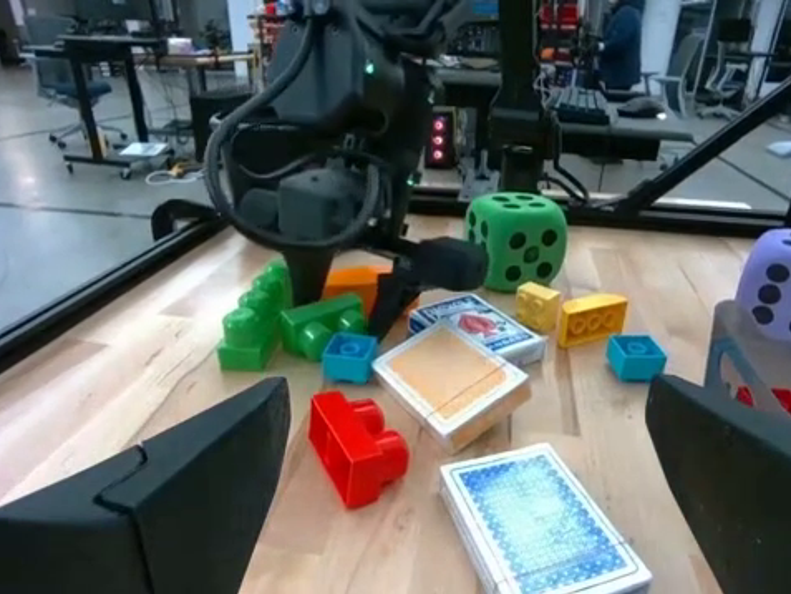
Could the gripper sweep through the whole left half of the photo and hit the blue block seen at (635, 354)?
no
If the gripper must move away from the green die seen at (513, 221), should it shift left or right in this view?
left
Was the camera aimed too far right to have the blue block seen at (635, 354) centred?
no
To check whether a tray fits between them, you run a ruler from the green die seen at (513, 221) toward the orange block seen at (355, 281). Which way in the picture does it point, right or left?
left
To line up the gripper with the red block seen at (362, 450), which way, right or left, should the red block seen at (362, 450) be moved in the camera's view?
right
